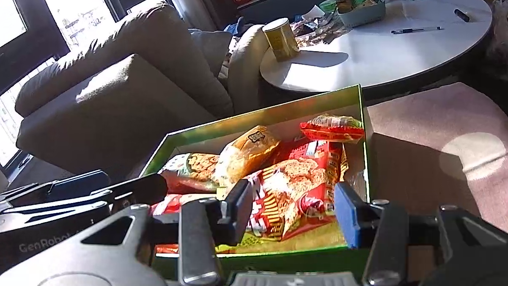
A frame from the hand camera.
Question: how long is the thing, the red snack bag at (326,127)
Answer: 58 millimetres

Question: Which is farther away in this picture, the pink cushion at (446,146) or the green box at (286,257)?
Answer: the pink cushion

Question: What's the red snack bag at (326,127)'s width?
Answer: 24 millimetres

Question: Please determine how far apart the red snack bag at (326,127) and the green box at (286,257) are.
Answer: 121 millimetres

